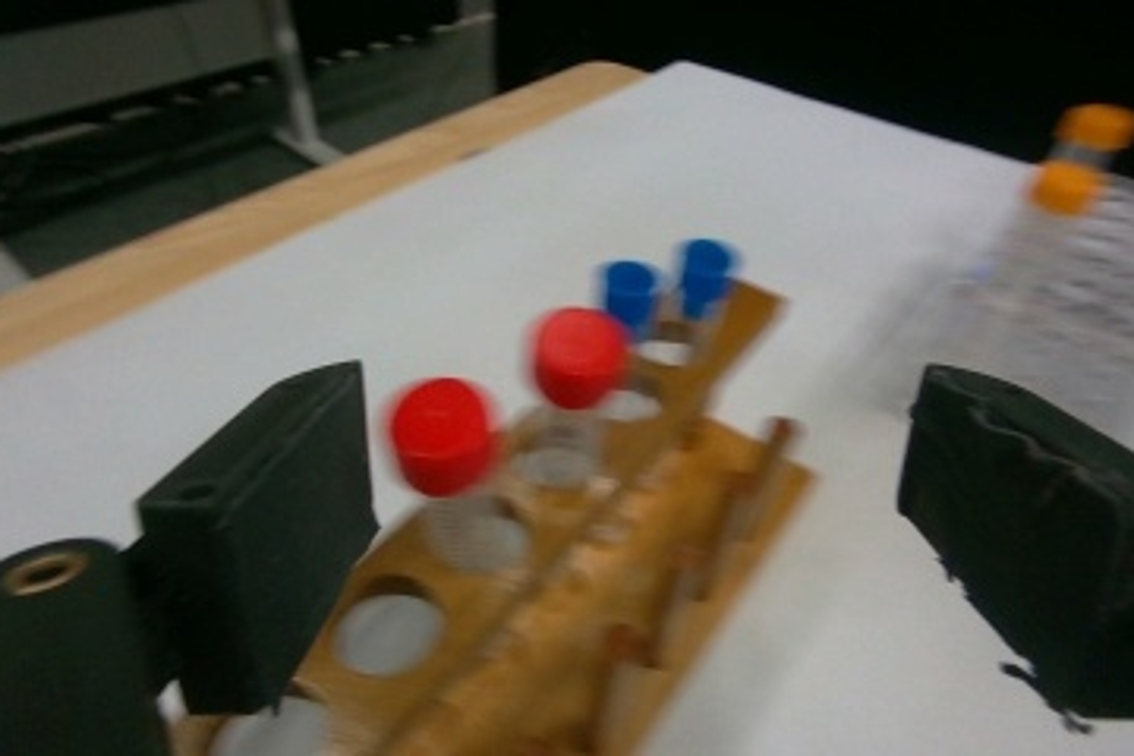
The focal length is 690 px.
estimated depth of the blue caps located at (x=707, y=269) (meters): 0.184
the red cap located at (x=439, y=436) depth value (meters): 0.124
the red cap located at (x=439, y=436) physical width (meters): 0.020
